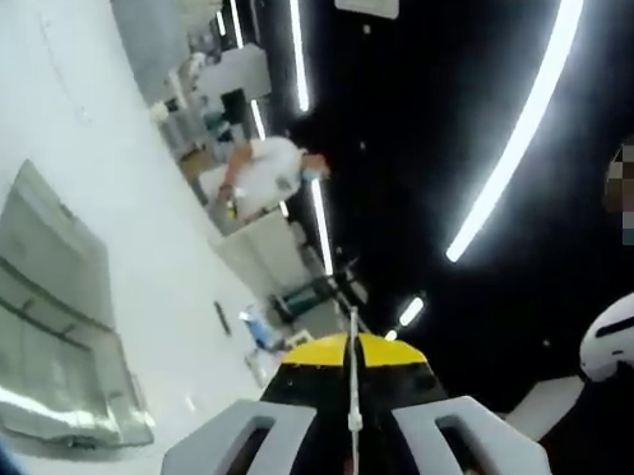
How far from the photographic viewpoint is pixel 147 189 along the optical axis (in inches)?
24.31

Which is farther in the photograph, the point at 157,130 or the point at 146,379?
the point at 157,130

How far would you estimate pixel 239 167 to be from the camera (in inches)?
60.49

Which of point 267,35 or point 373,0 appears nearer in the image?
point 373,0

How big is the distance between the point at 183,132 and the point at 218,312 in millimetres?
2686

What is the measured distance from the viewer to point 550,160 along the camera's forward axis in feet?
4.491

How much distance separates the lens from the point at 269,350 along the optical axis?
1064 millimetres

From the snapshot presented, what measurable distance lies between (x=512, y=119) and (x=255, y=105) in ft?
15.738

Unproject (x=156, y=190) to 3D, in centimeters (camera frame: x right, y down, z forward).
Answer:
(-47.7, -12.5, 69.0)

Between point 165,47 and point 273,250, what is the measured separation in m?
1.144

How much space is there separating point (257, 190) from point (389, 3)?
5.864ft

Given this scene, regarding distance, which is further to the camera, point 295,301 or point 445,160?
point 445,160

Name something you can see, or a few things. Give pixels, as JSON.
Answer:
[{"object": "white table", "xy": [96, 125]}, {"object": "clear plastic compartment box", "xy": [52, 330]}, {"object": "divider", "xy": [353, 393]}]

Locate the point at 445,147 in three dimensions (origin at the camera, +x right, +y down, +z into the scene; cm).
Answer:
(122.7, -86.0, 230.0)

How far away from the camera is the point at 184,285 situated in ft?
1.982

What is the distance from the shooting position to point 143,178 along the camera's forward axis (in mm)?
612

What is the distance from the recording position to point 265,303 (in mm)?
1800

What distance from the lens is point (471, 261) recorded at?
109.39 inches
